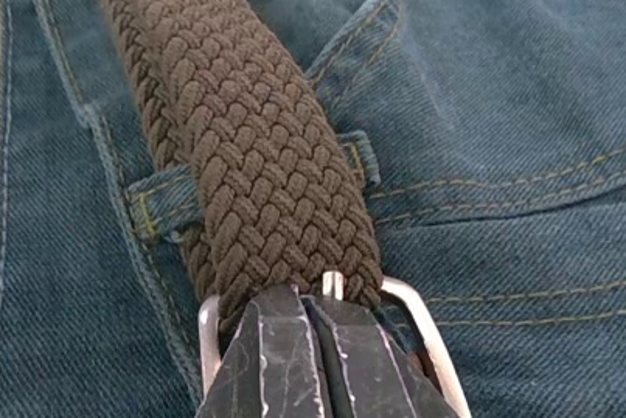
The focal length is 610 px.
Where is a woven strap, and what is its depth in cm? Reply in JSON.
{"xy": [229, 109], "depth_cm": 11.8}
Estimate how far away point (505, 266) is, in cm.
12.0
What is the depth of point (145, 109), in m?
0.133
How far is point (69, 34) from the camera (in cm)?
16.4
